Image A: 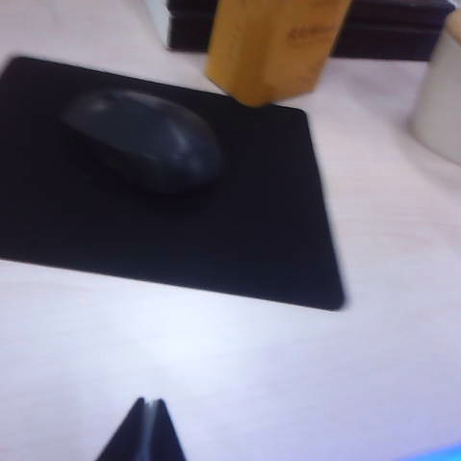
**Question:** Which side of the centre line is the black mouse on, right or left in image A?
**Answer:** left

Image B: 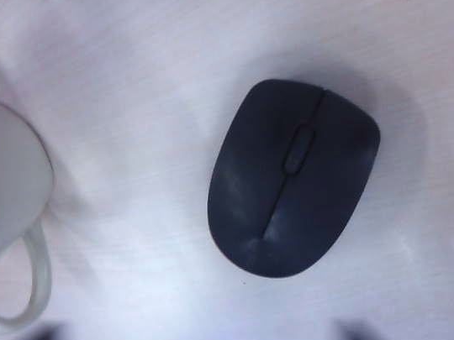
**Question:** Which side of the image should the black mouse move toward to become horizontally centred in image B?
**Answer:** left

